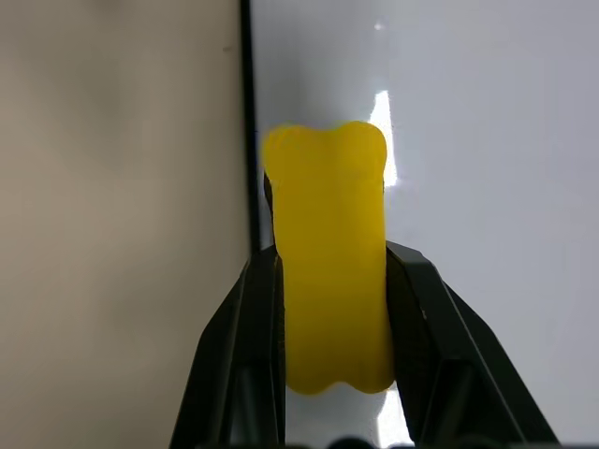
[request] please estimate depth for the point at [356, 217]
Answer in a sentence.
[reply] Relative to the camera, the point at [356, 217] sits at a depth of 8.7 cm.
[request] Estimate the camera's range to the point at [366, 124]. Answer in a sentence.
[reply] Looking through the camera, the point at [366, 124] is about 9.2 cm away.
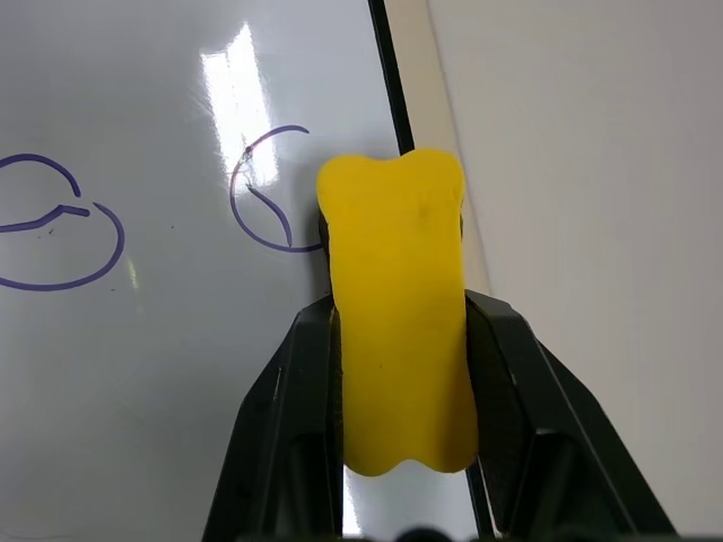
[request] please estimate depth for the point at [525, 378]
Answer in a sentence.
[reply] Relative to the camera, the point at [525, 378] sits at a depth of 6.8 cm.
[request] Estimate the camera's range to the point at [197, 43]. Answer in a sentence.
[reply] Looking through the camera, the point at [197, 43] is about 11.0 cm away.
